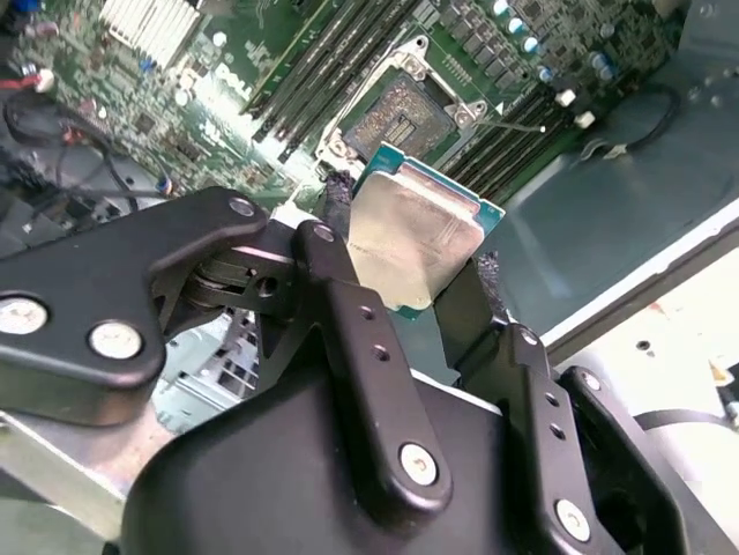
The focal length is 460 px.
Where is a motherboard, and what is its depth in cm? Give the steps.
Position in the image: (142, 80)
Endpoints: (66, 104), (614, 104)
Size in the image = 614 - 66 = 548 px
Real size: about 36.2 cm
Distance from the camera = focal length * real size / size in the image = 460 * 36.2 / 548 = 30.4 cm
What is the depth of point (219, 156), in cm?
32.0
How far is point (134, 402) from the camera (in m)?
0.060
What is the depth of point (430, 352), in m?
0.291
